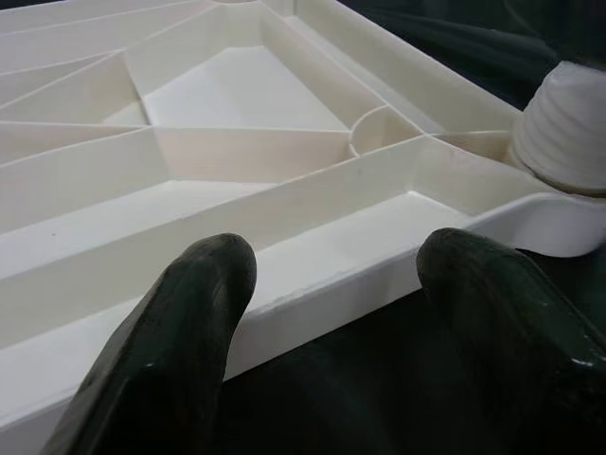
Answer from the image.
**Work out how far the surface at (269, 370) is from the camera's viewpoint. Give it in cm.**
approximately 13.0 cm

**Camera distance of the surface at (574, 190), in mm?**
approximately 140 mm

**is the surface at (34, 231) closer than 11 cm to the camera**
no

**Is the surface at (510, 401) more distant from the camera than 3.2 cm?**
yes

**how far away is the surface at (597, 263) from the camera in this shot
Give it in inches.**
approximately 6.1 in

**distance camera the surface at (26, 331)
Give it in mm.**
approximately 132 mm

